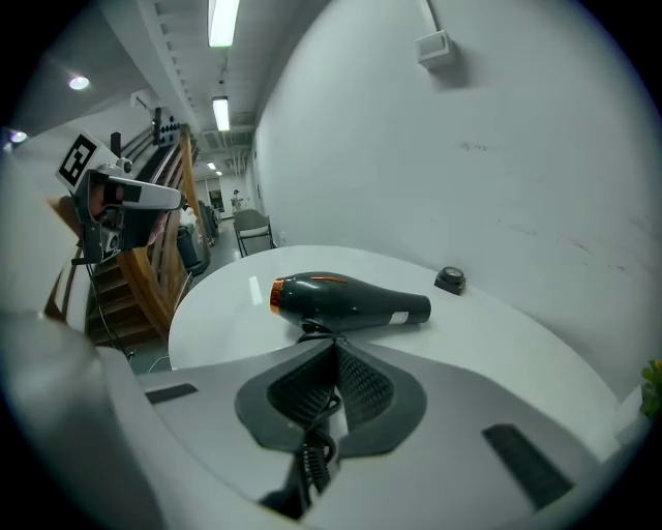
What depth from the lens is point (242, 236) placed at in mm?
1905

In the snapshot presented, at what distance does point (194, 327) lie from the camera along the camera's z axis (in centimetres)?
22.4

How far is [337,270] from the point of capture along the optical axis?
1.364 ft

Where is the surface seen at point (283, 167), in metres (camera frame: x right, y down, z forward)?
(-0.448, -0.889, 1.278)

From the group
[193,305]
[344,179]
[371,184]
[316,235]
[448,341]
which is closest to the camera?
[448,341]

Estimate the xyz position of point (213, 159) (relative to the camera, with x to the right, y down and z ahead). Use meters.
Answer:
(-3.202, -2.788, 3.147)

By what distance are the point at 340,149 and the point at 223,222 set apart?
4.982 m

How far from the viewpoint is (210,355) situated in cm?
18.1

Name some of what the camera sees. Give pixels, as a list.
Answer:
- coiled cord [311,454]

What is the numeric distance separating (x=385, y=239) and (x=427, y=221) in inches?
6.62

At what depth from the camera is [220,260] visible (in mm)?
2310

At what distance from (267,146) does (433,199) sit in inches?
87.56

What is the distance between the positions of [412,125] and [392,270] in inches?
15.97

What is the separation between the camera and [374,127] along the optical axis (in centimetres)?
41.1

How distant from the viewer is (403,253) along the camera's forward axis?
0.468 m

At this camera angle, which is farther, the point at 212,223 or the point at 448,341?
the point at 212,223

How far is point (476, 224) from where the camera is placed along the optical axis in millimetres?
269

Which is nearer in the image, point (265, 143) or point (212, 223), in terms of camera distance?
point (265, 143)
